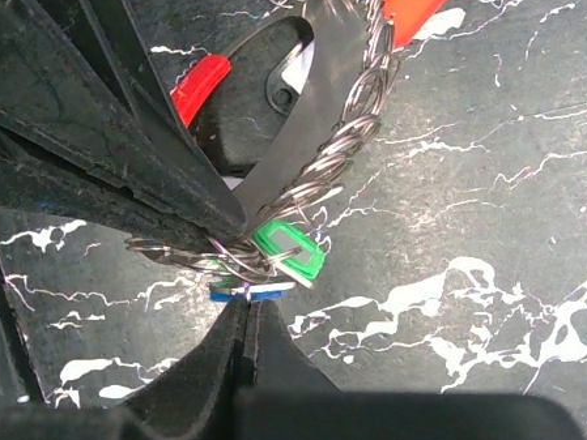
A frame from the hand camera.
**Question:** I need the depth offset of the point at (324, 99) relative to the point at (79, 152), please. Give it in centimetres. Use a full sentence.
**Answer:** The depth of the point at (324, 99) minus the depth of the point at (79, 152) comes out to 7.3 cm.

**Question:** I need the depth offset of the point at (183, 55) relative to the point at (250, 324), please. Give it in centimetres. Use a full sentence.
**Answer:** The depth of the point at (183, 55) minus the depth of the point at (250, 324) comes out to 12.0 cm.

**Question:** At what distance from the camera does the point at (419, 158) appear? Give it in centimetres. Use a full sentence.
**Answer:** The estimated depth of the point at (419, 158) from the camera is 24.3 cm.

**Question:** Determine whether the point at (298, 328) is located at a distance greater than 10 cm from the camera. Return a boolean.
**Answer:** true

